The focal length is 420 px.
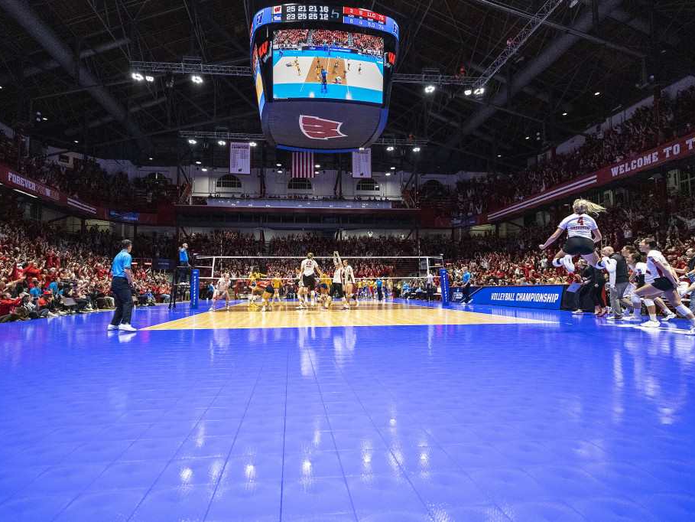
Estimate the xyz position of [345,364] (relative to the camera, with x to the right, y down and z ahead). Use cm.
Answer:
(-2, 115, 468)

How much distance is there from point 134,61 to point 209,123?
10121 mm

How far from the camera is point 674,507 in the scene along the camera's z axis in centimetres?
161

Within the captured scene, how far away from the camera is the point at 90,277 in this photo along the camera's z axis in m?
20.1

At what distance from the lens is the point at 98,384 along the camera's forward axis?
12.5 ft

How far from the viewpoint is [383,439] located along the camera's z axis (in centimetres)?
238

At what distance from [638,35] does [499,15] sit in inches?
250

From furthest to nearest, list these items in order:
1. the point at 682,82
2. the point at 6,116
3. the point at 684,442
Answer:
1. the point at 6,116
2. the point at 682,82
3. the point at 684,442

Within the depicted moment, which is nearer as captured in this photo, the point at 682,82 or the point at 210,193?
the point at 682,82

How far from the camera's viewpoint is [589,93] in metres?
24.6

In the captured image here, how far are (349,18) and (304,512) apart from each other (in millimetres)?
15101

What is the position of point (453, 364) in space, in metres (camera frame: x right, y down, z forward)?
(1.16, 1.13, 4.63)

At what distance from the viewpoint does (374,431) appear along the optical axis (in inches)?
99.3

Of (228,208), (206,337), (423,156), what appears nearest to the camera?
(206,337)

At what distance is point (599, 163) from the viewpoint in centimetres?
2270

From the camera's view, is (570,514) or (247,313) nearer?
(570,514)

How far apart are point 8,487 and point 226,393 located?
1682mm

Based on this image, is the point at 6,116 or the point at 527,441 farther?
the point at 6,116

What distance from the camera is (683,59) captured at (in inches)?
779

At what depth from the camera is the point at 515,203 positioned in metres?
29.2

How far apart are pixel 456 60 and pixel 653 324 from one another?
2087 cm

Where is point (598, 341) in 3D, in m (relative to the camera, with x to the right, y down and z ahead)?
(3.71, 1.19, 6.27)

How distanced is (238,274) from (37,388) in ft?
82.6
